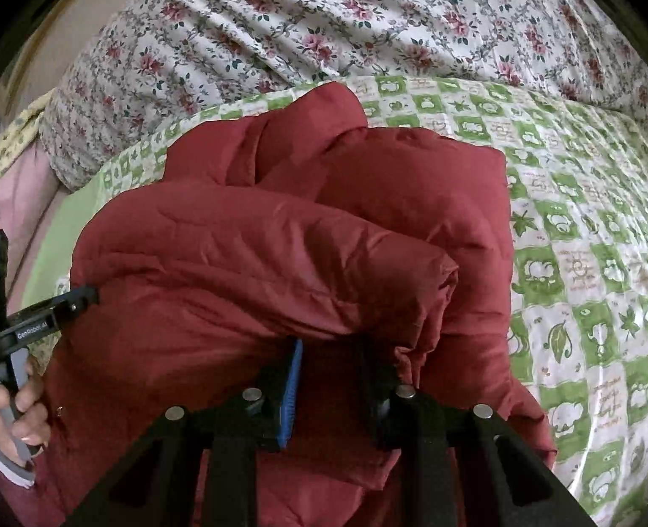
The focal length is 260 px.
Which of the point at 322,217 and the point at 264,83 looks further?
the point at 264,83

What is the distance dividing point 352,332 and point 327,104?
21.2 centimetres

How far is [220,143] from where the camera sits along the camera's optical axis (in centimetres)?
26.5

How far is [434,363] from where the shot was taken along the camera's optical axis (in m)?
0.094

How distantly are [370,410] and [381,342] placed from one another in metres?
0.032

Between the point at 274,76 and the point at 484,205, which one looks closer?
the point at 484,205

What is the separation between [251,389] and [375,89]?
36.2cm

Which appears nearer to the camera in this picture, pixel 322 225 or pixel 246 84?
pixel 322 225

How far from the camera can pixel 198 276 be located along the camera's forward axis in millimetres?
109

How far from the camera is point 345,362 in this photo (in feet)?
0.333

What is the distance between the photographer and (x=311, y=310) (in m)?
0.103

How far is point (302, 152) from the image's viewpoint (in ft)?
0.714

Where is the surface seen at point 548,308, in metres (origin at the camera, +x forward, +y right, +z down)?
(0.115, 0.141, 0.026)

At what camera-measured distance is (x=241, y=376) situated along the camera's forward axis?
102mm

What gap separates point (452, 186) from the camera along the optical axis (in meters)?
0.108

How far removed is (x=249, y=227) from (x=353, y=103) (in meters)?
0.199

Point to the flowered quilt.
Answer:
(322, 33)

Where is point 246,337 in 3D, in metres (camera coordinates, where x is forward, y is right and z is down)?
(0.109, -0.035, 0.032)
